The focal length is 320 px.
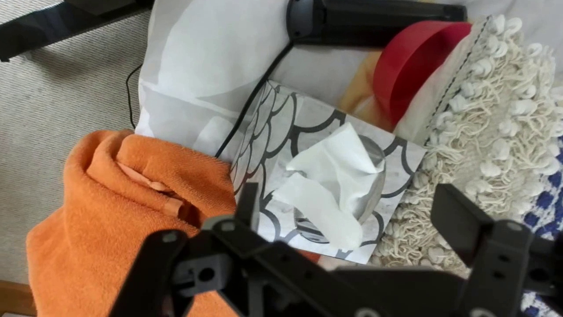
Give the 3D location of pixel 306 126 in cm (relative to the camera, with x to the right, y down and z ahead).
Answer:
(1.6, -2.3, 21.9)

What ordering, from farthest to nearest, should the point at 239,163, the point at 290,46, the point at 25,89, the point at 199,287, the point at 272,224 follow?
1. the point at 25,89
2. the point at 290,46
3. the point at 239,163
4. the point at 272,224
5. the point at 199,287

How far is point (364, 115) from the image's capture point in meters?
0.358

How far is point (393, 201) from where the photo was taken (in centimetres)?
26.0

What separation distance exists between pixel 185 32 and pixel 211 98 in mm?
68

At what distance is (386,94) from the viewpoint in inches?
12.72

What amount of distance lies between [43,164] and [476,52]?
1.118 metres

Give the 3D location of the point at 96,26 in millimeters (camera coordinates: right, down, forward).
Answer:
(-466, -333, 805)

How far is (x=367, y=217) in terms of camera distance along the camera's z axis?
10.05 inches

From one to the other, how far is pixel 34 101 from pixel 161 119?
82.2cm

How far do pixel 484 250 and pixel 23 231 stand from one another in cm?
126.8

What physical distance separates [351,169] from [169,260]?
14.6 centimetres

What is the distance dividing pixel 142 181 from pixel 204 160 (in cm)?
6.3

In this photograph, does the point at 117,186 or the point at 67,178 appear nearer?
the point at 117,186

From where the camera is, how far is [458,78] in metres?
0.275

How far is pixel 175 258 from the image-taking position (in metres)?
0.097

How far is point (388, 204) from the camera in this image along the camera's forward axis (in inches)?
10.22

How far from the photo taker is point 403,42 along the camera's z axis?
313mm

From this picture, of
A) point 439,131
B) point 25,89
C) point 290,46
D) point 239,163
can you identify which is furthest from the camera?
point 25,89

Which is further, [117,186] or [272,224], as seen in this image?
[117,186]

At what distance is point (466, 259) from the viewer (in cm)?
13.1

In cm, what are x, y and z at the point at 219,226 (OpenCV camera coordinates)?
(-2.3, 2.3, 11.4)

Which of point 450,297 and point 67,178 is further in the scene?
point 67,178
